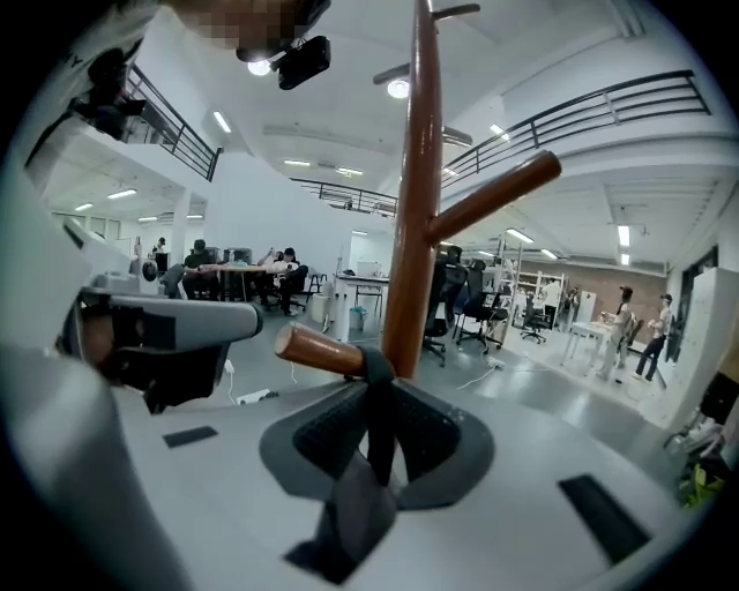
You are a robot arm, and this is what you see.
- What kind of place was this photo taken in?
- A large indoor workspace
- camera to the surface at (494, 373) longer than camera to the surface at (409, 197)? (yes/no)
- yes
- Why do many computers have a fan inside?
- The fan moves air to keep the parts from overheating.
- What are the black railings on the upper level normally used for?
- They keep people from falling off the raised level.
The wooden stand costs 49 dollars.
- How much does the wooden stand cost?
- The wooden stand costs 49 dollars.
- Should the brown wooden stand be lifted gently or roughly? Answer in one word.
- Gently
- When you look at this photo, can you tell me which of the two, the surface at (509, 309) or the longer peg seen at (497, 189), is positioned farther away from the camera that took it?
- the surface at (509, 309)
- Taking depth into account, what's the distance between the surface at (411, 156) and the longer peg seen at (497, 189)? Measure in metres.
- approximately 0.07 meters
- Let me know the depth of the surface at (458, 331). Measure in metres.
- approximately 2.78 meters
